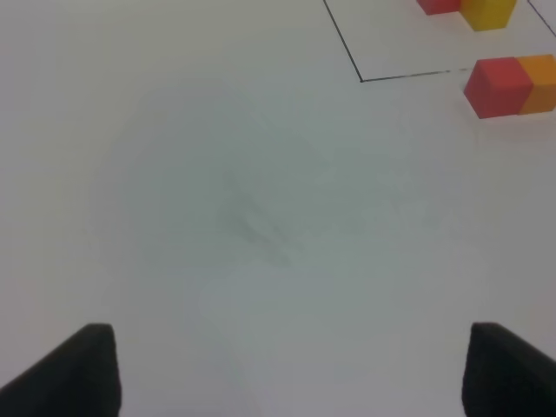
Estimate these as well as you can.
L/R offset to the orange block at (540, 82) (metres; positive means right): 0.20
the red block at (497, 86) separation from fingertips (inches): 15
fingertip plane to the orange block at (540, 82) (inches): 13
